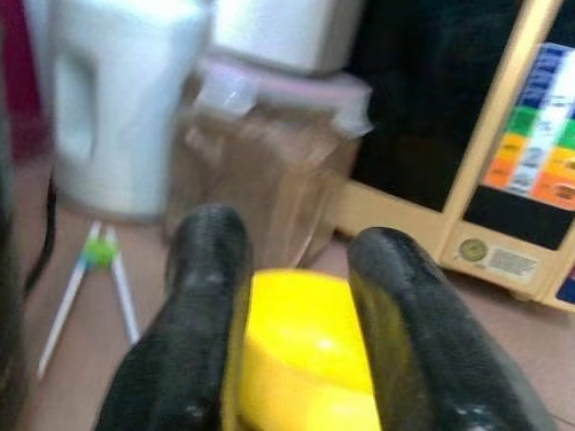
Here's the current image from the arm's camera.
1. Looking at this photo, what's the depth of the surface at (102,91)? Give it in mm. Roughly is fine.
325
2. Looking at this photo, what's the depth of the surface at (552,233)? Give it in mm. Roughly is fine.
339
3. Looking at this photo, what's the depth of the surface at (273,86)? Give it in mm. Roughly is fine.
280
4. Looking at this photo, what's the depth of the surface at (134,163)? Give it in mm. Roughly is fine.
344
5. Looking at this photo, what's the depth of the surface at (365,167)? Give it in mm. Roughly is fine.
372
